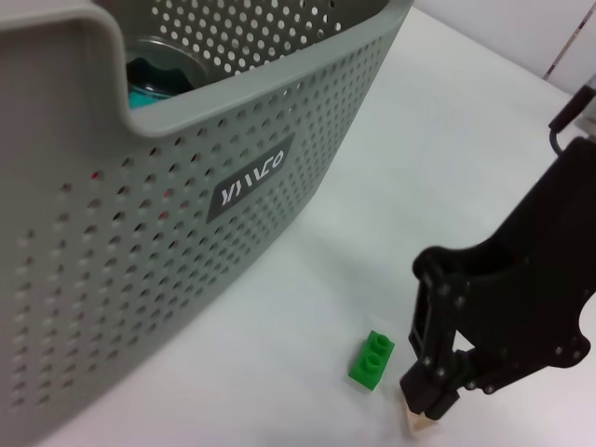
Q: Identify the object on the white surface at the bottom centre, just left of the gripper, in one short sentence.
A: It is a small green toy brick with studs on top.
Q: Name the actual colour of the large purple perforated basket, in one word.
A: Grey
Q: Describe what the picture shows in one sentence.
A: A black gripper reaches in from the right over a white surface, near a small green toy brick and a pale wooden-looking piece, with a large grey perforated basket on the left.
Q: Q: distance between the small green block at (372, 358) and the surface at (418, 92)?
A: About 373 millimeters, straight-line.
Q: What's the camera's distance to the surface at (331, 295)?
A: Around 344 millimeters.
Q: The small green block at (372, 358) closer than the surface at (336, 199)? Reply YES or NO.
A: YES
